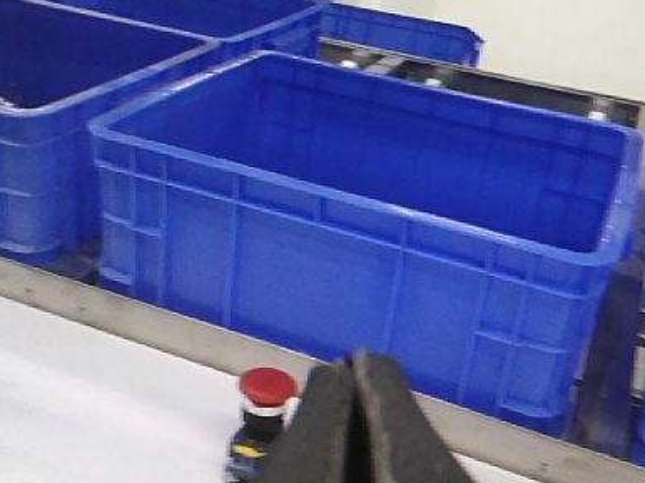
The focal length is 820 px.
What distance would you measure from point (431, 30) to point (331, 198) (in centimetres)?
167.2

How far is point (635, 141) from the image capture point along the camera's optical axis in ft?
2.551

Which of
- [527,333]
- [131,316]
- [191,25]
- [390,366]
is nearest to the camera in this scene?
[390,366]

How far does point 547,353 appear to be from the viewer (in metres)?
0.589

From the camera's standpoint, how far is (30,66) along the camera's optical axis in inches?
41.57

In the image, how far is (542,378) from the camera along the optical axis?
1.970 ft

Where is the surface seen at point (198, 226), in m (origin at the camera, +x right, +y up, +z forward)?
(-0.100, 0.012, 0.666)

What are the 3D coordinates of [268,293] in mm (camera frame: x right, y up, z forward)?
(-44, -42, 667)

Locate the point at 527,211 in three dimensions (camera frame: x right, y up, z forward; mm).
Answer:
(217, 32, 866)

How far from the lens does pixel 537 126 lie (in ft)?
2.734

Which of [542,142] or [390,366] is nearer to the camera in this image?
[390,366]

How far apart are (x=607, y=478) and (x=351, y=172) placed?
0.445 m

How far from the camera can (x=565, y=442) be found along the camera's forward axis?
604mm

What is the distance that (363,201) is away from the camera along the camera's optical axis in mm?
602

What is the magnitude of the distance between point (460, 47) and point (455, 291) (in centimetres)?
166.7

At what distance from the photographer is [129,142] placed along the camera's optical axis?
65.1 cm

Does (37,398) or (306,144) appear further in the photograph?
(306,144)

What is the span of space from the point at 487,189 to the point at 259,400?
1.435 ft

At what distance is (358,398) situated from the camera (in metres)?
0.101

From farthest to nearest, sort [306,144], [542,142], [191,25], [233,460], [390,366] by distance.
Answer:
[191,25] > [306,144] > [542,142] > [233,460] > [390,366]

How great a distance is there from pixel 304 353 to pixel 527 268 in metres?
0.203

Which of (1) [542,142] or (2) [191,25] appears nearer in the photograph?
(1) [542,142]
